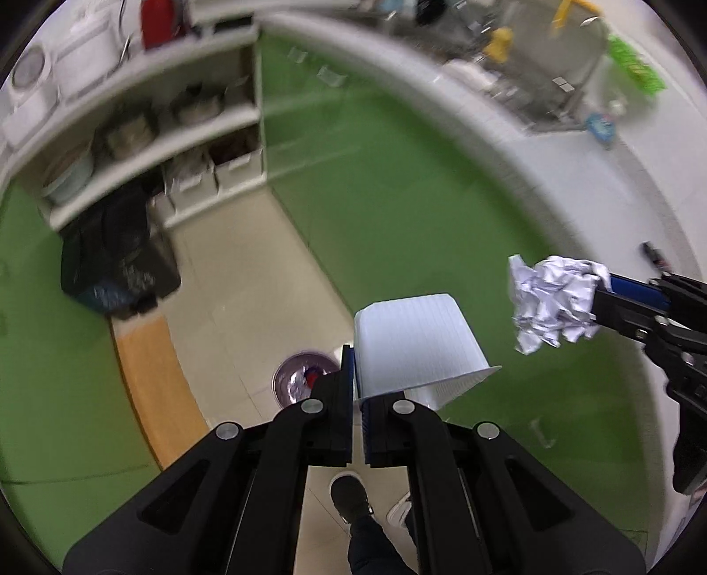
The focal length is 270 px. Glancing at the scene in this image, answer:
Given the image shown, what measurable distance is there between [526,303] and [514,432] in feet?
1.57

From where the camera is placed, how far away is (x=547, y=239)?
213 mm

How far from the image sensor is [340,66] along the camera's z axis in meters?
0.33

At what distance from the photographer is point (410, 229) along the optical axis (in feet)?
1.41

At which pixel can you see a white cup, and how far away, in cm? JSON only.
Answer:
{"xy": [415, 349], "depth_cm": 8.7}

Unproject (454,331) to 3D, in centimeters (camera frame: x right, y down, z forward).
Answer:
(3.6, 1.6, 9.0)

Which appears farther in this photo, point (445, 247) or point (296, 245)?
point (296, 245)

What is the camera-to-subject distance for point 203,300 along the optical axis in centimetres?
93.1

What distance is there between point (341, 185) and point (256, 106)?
61.0 centimetres

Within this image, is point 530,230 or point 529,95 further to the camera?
point 529,95

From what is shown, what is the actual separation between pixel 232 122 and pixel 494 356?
1.04 m

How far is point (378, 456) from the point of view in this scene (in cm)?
6.3

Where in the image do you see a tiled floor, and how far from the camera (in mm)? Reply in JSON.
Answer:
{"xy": [229, 283], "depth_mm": 977}

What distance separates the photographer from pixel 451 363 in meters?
0.08

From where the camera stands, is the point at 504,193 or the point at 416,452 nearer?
the point at 416,452

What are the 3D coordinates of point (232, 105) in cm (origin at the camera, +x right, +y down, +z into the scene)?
(-47.9, -72.3, 82.4)

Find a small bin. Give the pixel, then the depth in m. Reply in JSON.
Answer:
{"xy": [302, 384], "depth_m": 0.797}

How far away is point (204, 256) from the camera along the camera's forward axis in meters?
1.01

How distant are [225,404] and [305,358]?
0.36 m

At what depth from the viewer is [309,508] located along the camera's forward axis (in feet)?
2.23
